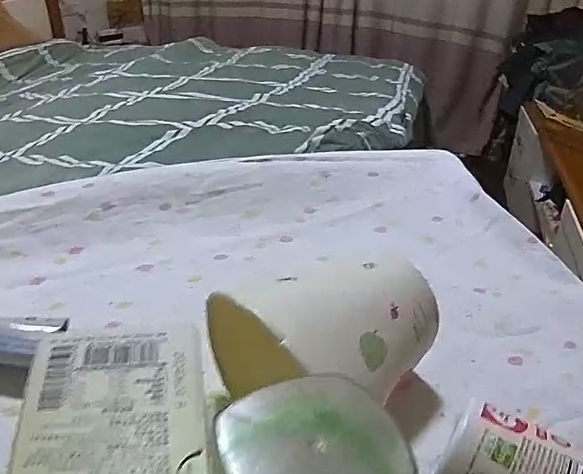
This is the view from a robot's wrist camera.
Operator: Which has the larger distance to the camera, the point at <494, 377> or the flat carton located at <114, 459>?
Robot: point at <494, 377>
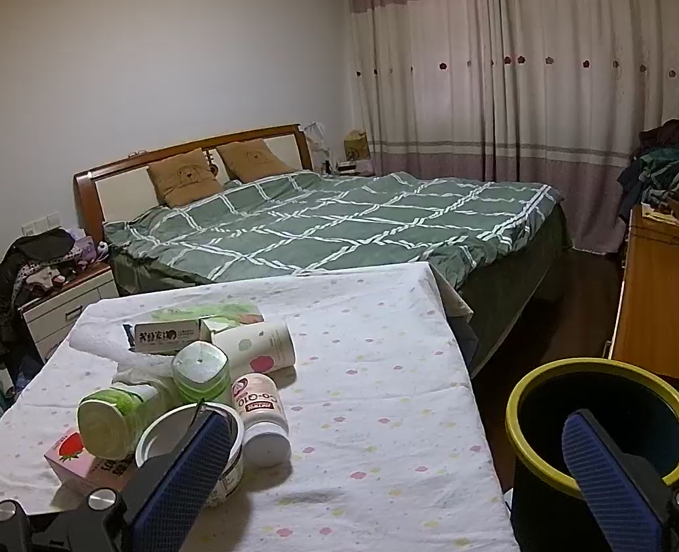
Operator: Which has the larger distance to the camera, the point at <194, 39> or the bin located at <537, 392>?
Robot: point at <194, 39>
